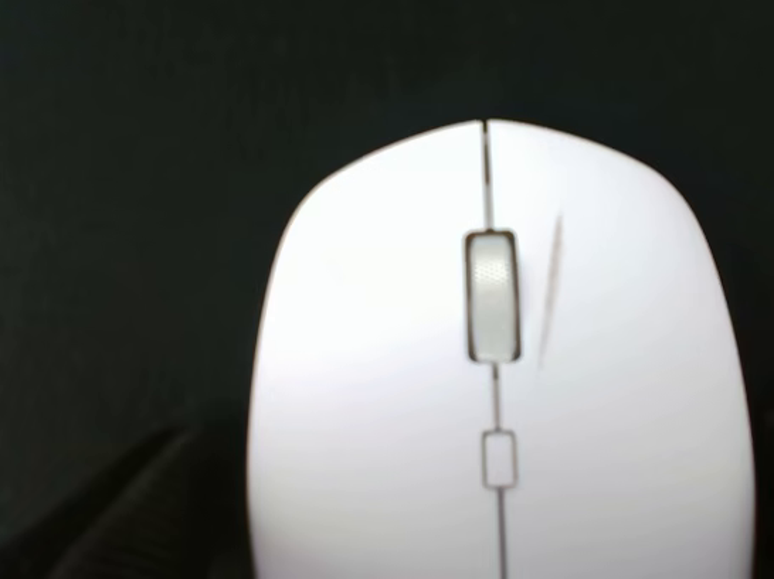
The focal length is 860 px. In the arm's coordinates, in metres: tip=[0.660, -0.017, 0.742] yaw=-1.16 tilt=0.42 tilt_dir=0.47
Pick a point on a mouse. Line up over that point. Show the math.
Mouse: at (498, 382)
Going straight down, the gripper lands at: (474, 455)
Offset right in the picture ≈ 0.002 m
Offset up in the picture ≈ 0.013 m
Picture right, in the arm's axes = (cos(yaw), sin(yaw)) = (cos(-1.16), sin(-1.16)) = (0.399, -0.917)
Picture up, in the arm's axes = (-sin(yaw), cos(yaw)) = (0.917, 0.399)
Move = offset right × picture right + offset up × picture up = 0.002 × (0.399, -0.917) + 0.013 × (0.917, 0.399) = (0.013, 0.003) m
Goal = tip + move = (0.660, -0.017) + (0.013, 0.003) = (0.673, -0.014) m
Length of the move = √(0.013² + 0.003²) = 0.013 m
Lined up to begin with (within 0.02 m)? 0.013 < 0.02, so yes
